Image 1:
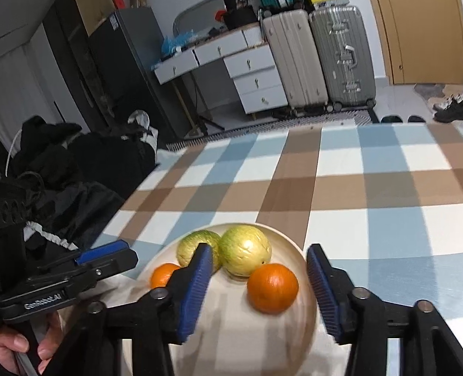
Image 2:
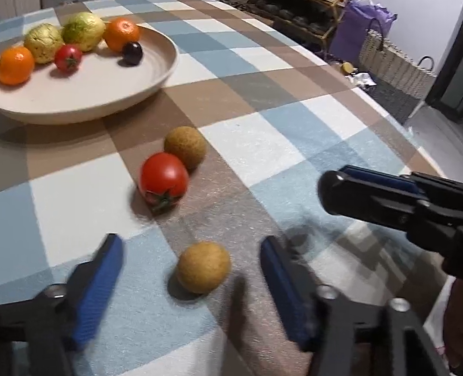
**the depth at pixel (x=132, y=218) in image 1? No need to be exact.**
About 421 millimetres.

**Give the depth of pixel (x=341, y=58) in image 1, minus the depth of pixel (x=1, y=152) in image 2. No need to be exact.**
1065 millimetres.

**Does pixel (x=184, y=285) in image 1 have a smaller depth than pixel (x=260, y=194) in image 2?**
Yes.

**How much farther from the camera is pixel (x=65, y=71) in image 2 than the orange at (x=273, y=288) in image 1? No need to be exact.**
75 millimetres.

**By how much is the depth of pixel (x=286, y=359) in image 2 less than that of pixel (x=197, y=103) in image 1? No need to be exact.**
2135 millimetres.

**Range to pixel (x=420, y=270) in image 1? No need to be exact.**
About 142 millimetres.

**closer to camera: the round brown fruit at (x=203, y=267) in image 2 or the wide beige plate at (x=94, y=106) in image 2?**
The round brown fruit.

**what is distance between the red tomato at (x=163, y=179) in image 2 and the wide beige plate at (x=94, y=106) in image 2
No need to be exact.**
About 88 millimetres.

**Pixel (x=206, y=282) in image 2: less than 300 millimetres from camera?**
Yes.

